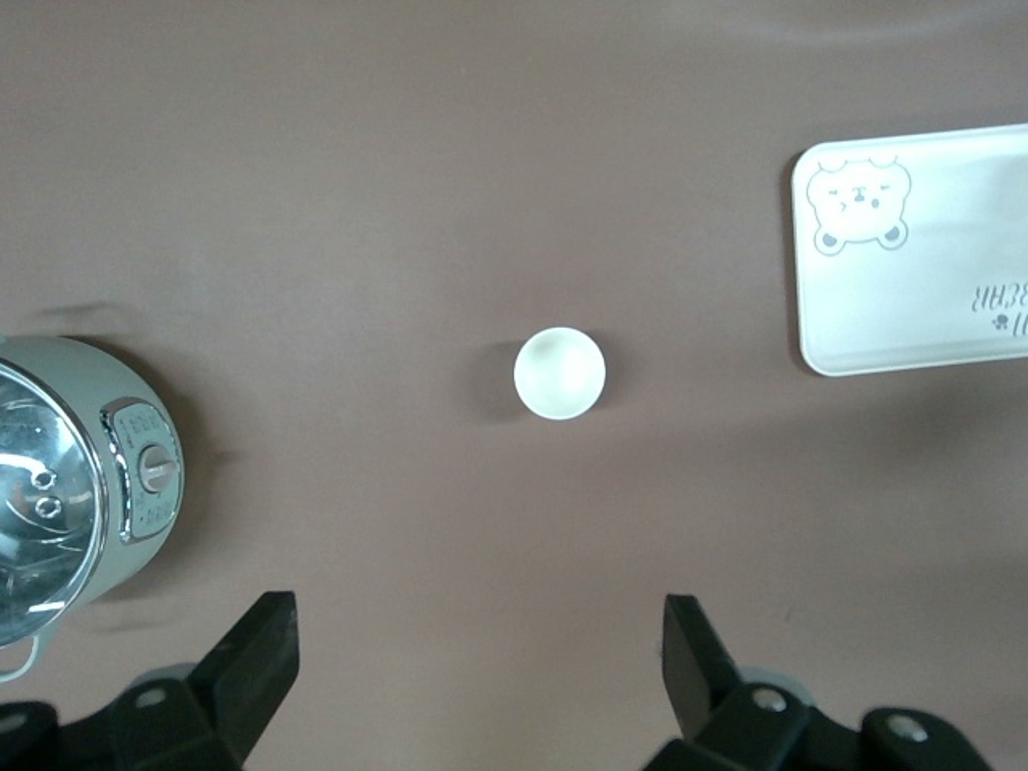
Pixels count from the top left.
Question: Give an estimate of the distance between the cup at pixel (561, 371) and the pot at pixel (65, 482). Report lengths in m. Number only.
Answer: 0.429

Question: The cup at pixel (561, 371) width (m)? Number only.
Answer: 0.080

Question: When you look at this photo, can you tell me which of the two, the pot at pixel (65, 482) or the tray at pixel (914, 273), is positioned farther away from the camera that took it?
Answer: tray

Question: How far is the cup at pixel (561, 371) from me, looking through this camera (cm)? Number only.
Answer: 55.8

